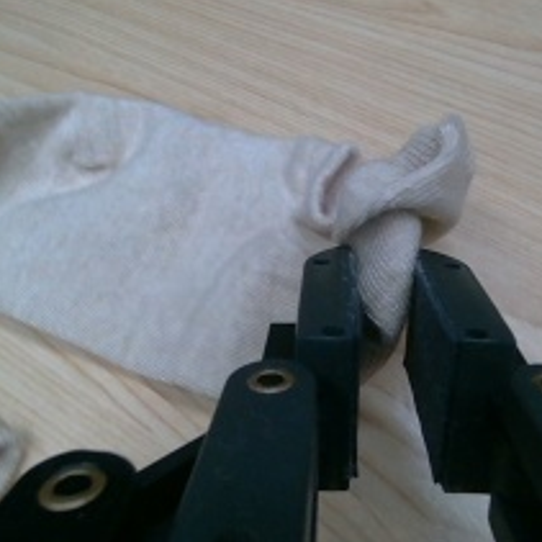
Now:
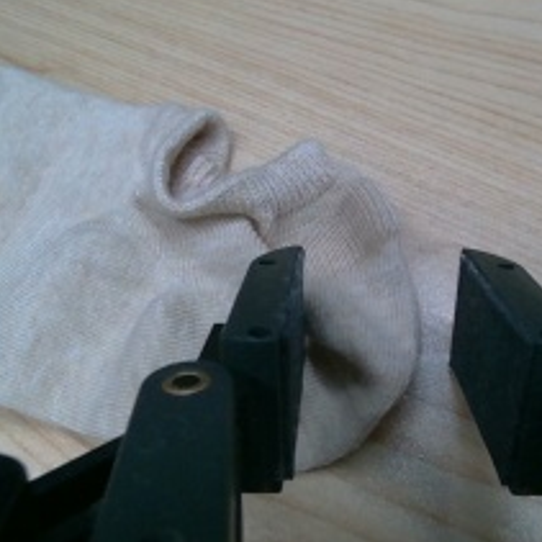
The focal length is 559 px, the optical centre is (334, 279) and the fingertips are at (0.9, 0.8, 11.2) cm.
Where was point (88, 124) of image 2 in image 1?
[232, 154]
